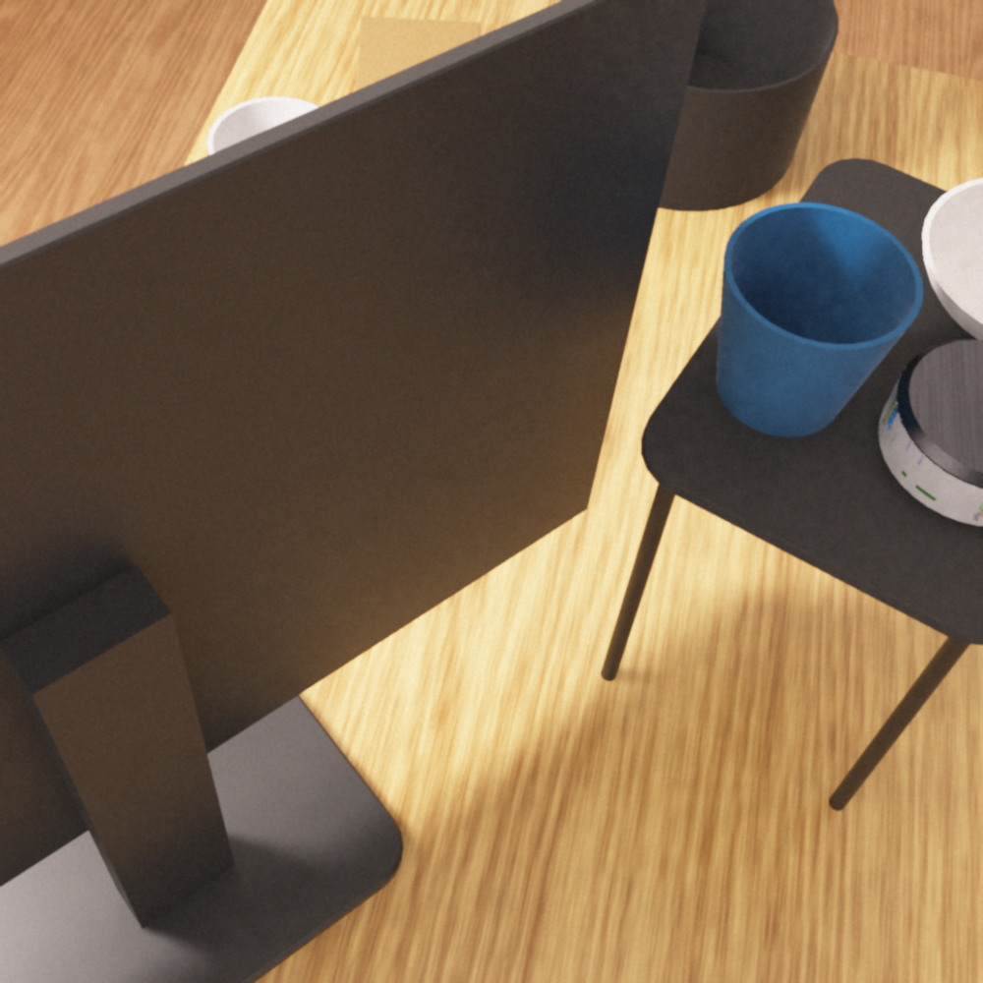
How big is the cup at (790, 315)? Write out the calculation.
Actual size ~ 10.1 cm
Opposite edges: (722, 400), (869, 219)
Apparent size = sqrt((869 - 722)**2 + (400 - 219)**2) = 233 px
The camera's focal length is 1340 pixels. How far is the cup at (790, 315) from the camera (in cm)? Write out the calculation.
Depth = focal length * actual size / apparent size = 1340 * 10.1 / 233 = 58.1 cm
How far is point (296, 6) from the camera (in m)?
1.136
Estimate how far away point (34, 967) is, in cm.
67.0
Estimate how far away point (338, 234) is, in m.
0.439
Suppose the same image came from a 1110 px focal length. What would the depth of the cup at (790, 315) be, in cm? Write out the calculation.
Depth = focal length * actual size / apparent size = 1110 * 10.1 / 233 = 48.1 cm
